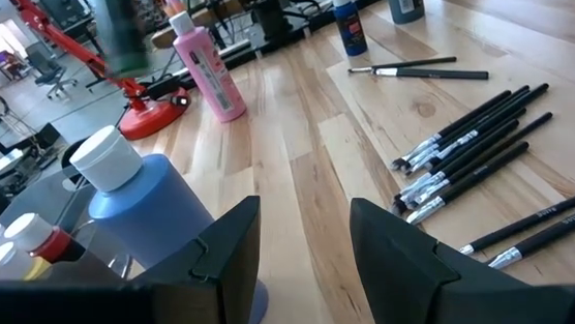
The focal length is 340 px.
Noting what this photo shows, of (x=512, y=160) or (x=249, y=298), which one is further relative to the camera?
(x=512, y=160)

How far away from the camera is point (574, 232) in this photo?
203 mm

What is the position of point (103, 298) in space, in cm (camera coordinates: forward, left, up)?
(3.4, 1.9, -1.4)

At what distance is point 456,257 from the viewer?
67 mm

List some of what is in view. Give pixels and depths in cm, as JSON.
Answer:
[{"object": "blue bottle", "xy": [144, 213], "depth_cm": 16.5}]

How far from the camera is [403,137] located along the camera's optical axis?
33.1cm

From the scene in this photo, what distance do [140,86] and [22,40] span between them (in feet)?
17.835

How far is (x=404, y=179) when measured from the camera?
289 mm

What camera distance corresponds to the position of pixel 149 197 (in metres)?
0.165

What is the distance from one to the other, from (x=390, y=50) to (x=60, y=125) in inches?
212.98

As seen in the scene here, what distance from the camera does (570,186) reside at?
0.227 meters

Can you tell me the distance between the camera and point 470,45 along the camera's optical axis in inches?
16.26

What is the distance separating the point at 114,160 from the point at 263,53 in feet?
1.928

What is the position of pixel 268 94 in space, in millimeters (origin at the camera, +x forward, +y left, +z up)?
(539, 31, 108)

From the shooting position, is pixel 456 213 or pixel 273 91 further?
pixel 273 91

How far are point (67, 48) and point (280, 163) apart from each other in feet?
1.653

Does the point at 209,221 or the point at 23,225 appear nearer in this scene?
the point at 209,221

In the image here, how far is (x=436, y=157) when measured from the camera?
0.286 meters
